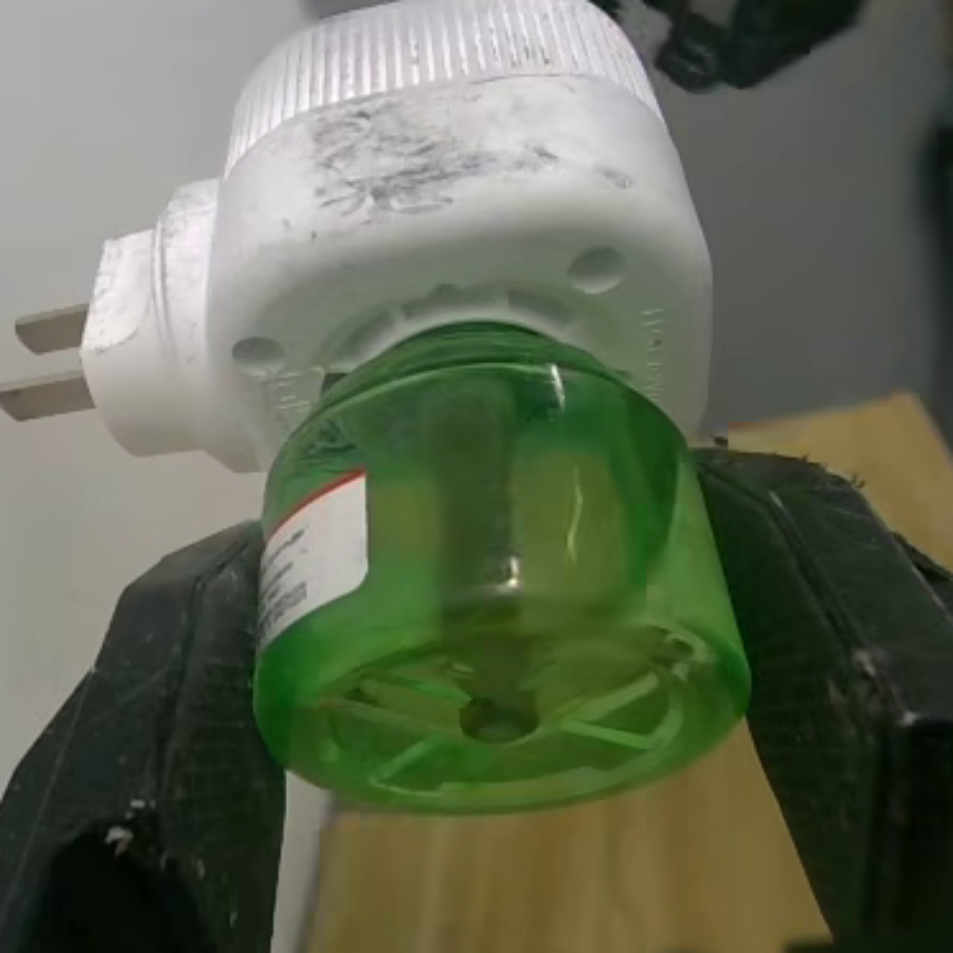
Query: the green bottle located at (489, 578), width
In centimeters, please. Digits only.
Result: 3.6
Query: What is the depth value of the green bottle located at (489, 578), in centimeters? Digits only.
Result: 6.9
